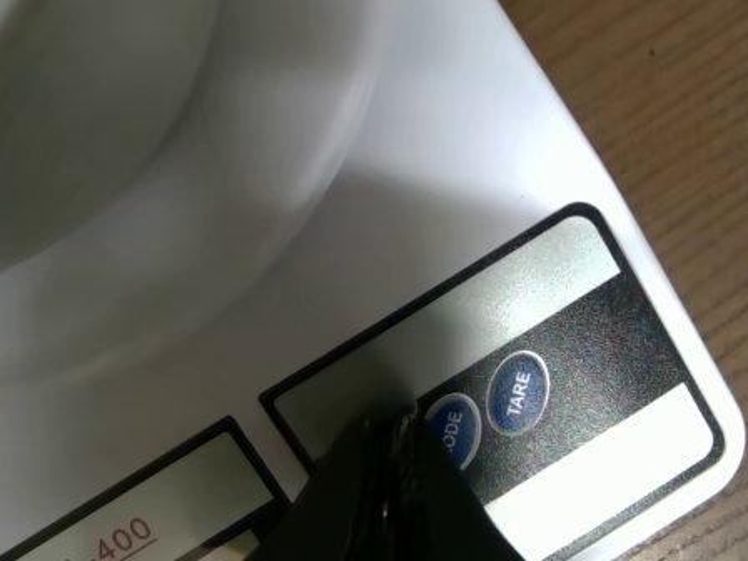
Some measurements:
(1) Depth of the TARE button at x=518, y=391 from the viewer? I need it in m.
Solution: 0.097 m
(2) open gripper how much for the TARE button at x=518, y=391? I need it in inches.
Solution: 0.4 in
